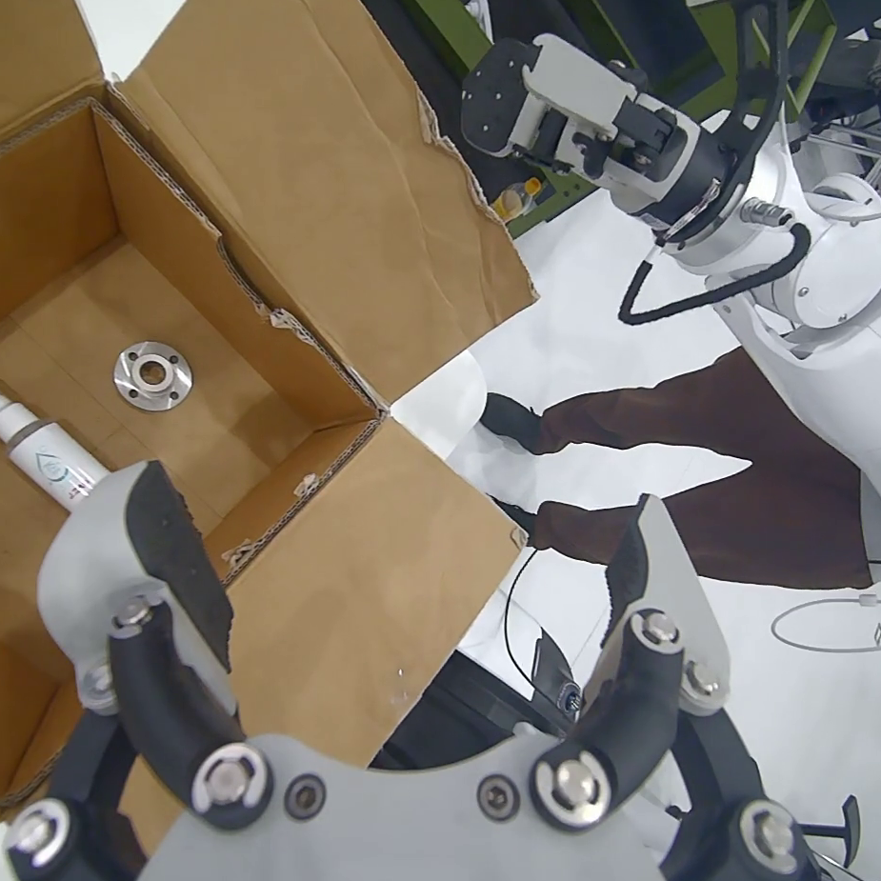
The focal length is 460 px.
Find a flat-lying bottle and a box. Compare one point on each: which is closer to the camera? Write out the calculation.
Flat-lying bottle: pixel (38, 450), depth ≈ 30.5 cm
Box: pixel (290, 158), depth ≈ 23.9 cm
Comparison: 23.9 < 30.5
Closer to the camera: box
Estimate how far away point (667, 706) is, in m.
0.070
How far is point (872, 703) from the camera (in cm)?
258.0
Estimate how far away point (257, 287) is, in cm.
28.1
